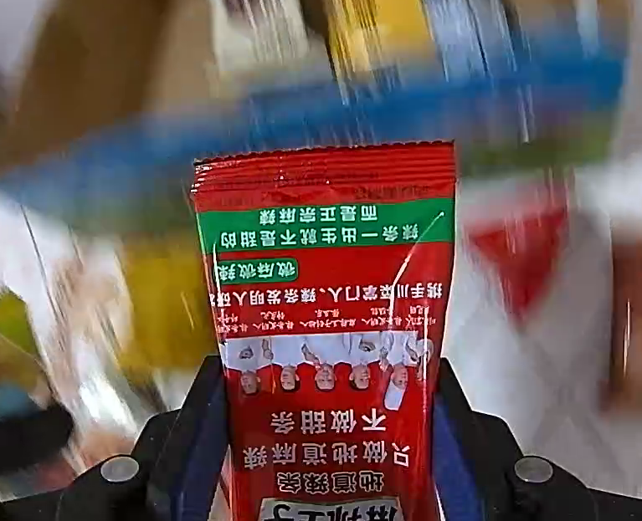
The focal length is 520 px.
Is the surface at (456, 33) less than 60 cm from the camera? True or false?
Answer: True
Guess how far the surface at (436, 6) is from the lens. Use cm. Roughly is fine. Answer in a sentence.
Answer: The depth of the surface at (436, 6) is 28 cm.
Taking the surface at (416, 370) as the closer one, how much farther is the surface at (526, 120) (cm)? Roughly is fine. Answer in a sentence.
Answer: Measured from the camera, the surface at (526, 120) sits behind the surface at (416, 370) by 10 cm.
